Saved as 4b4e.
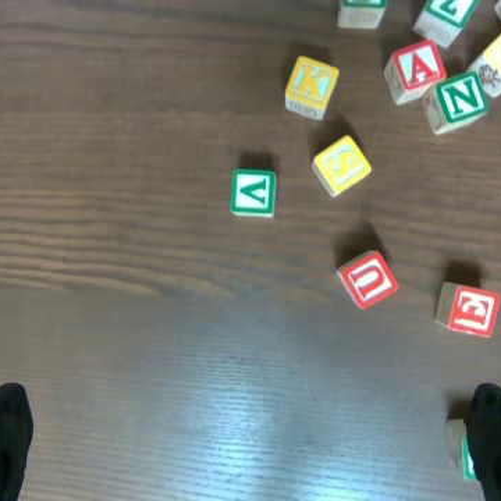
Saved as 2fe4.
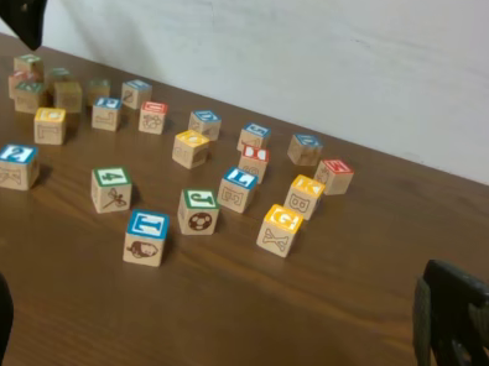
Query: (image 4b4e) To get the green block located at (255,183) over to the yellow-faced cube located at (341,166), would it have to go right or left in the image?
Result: right
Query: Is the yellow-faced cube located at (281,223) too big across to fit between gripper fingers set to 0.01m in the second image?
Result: Yes
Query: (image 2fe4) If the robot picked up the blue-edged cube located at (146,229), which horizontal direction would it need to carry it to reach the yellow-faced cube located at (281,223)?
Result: right
